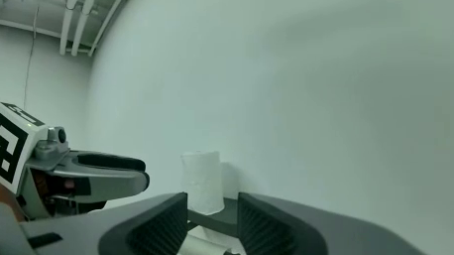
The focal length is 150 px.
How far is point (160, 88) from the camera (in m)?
0.459
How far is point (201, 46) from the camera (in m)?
0.361
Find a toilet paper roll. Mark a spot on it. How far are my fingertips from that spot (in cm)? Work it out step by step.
Where the fingertips would meet: at (203, 190), depth ≈ 10.7 cm
Toilet paper roll: at (202, 183), depth ≈ 23.0 cm
Ahead = object depth - fingertip depth = 23.0 - 10.7 = 12.3 cm
Right of the fingertips ≈ -0.9 cm
Down from the fingertips ≈ 4.9 cm
Straight-line distance = sqrt(ahead^2 + right^2 + down^2) = sqrt(12.3^2 + (-0.9)^2 + 4.9^2) = 13.3 cm
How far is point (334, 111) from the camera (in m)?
0.183
